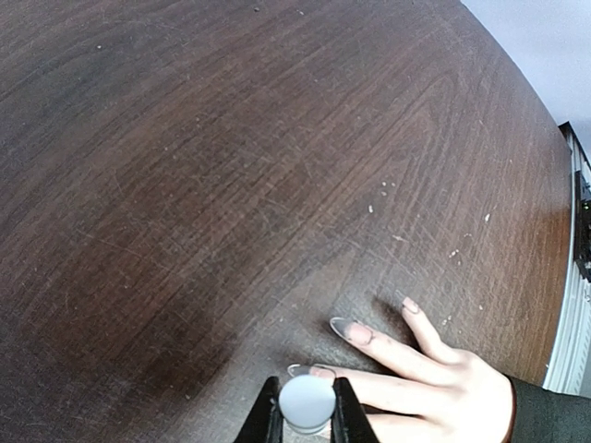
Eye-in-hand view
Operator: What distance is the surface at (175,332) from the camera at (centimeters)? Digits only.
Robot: 12.4
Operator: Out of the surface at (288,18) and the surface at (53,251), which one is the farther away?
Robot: surface at (288,18)
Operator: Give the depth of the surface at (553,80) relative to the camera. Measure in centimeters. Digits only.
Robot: 38.1
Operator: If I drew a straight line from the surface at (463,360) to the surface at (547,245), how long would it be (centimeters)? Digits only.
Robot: 21.8
